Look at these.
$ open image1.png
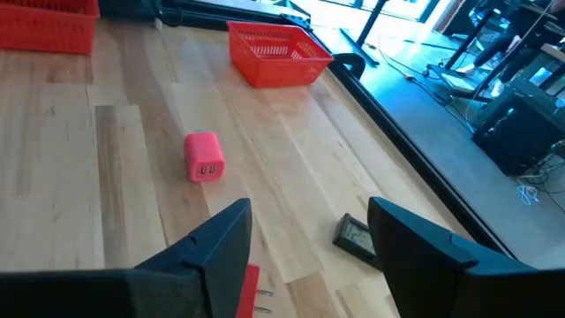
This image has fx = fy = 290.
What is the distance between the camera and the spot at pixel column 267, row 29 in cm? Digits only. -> 50.1
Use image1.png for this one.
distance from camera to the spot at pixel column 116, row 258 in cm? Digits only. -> 22.3
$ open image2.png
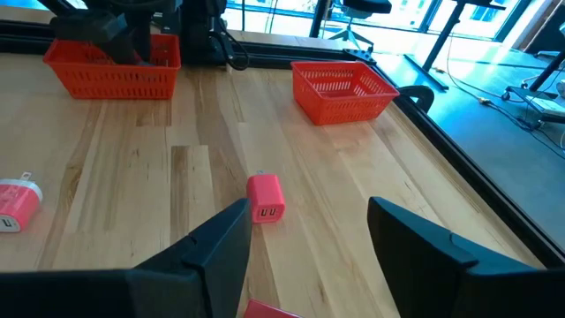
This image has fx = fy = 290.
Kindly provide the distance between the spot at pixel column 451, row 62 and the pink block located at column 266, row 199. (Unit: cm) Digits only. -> 386.7
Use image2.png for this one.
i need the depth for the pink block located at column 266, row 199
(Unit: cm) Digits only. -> 28.3
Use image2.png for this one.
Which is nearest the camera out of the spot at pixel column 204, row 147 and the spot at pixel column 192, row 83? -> spot at pixel column 204, row 147
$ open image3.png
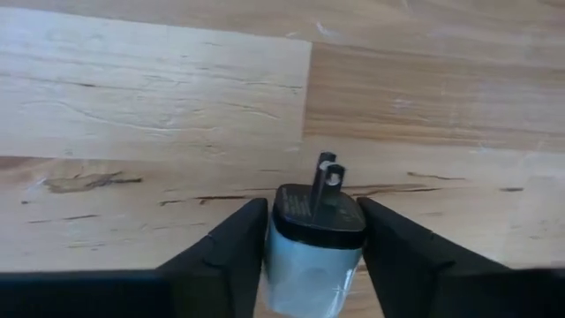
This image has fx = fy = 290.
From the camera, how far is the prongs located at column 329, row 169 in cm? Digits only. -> 9.8
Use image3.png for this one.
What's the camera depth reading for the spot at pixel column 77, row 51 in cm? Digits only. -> 8.2
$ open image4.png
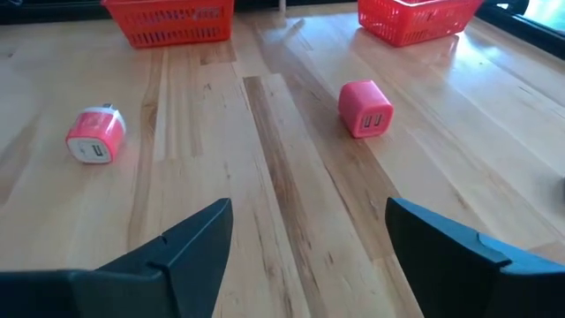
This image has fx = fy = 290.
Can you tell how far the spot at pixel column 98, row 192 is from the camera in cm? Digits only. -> 20.4
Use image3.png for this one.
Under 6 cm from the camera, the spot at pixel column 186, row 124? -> no
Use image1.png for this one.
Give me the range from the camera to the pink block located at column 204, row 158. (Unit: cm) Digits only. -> 27.8
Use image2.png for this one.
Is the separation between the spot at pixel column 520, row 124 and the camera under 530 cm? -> yes
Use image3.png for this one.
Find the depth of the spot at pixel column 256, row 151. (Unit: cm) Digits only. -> 10.0
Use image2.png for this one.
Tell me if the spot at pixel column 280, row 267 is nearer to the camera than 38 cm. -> yes
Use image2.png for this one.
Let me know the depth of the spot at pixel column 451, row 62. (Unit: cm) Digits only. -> 339.2
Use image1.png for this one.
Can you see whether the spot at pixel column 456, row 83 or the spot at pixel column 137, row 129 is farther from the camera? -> spot at pixel column 456, row 83
